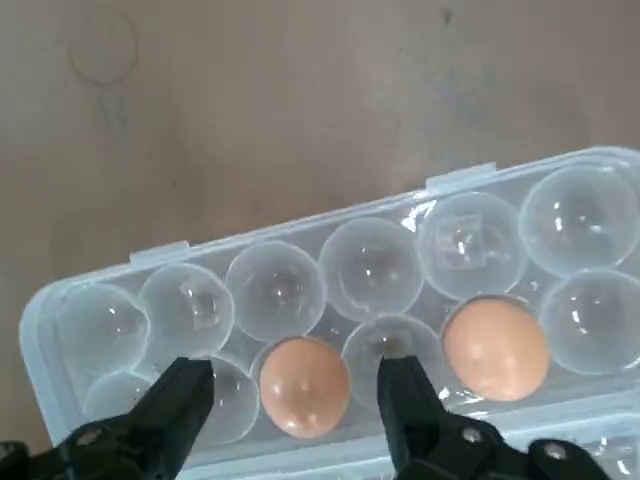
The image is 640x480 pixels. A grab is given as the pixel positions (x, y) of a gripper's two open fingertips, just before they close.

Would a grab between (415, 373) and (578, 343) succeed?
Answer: Yes

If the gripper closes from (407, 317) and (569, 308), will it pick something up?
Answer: No

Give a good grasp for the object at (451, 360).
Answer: [[421, 342], [563, 350]]

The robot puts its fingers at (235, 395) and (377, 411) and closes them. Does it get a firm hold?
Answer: Yes

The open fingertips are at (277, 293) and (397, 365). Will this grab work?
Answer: No

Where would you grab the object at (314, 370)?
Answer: [[247, 349], [365, 421]]

